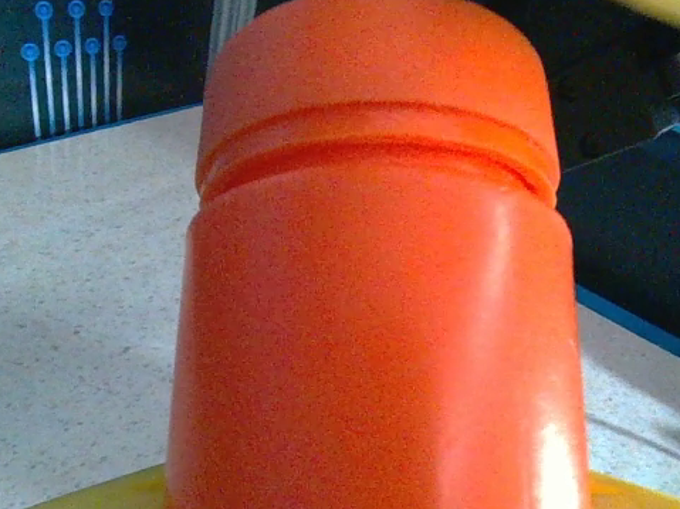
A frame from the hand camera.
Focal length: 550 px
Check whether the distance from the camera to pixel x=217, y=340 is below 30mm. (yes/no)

No

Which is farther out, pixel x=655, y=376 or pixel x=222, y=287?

The more distant is pixel x=655, y=376.

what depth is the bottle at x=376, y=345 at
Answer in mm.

Estimated at 58mm.

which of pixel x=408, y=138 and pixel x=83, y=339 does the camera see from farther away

Pixel x=83, y=339, by depth.

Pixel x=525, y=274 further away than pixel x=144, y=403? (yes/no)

No

